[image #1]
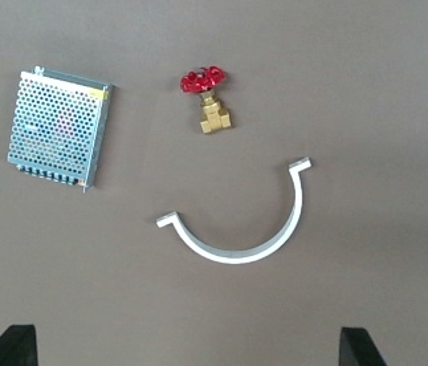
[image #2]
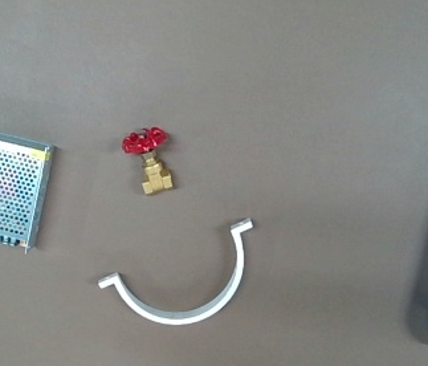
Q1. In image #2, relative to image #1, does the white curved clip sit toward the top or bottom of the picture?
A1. bottom

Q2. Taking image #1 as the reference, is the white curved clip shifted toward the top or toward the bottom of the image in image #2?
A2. toward the bottom

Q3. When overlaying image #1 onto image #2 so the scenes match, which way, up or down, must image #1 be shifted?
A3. down

